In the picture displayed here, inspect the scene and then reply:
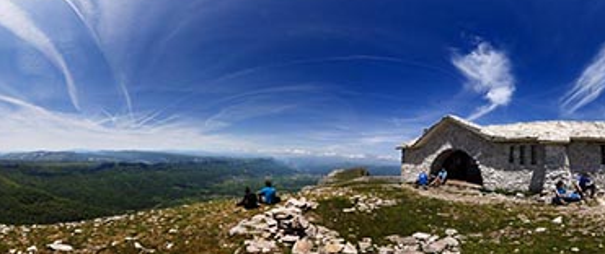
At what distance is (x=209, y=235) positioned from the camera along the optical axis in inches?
1115

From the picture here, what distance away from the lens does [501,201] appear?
120 ft

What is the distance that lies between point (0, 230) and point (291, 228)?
703 inches

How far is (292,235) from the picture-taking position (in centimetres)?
2841

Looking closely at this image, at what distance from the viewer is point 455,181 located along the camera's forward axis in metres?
45.3

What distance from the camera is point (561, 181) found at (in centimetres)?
3772

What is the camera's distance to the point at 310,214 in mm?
31552

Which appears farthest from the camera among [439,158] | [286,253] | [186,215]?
[439,158]

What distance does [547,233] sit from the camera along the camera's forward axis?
92.4 feet

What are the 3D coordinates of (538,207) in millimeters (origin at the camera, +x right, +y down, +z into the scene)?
(16529, 5705, 34037)

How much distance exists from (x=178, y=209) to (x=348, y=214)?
12564 mm

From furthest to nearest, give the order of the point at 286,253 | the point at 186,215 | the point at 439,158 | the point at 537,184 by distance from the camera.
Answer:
the point at 439,158 > the point at 537,184 > the point at 186,215 > the point at 286,253

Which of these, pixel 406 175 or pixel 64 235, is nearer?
pixel 64 235

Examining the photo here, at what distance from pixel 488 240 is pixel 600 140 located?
60.8 ft

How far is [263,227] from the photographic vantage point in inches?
1135

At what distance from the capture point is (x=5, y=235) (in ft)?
90.7

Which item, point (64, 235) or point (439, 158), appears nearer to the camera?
point (64, 235)

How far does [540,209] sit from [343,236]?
14.7 metres

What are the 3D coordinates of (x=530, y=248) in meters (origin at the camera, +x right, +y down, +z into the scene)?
(12.35, 6.62, 26.19)

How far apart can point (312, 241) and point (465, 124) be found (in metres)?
21.6

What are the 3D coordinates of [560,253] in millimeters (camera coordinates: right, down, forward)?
(13386, 6611, 25182)

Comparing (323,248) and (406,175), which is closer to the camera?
(323,248)

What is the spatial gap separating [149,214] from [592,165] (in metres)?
35.3
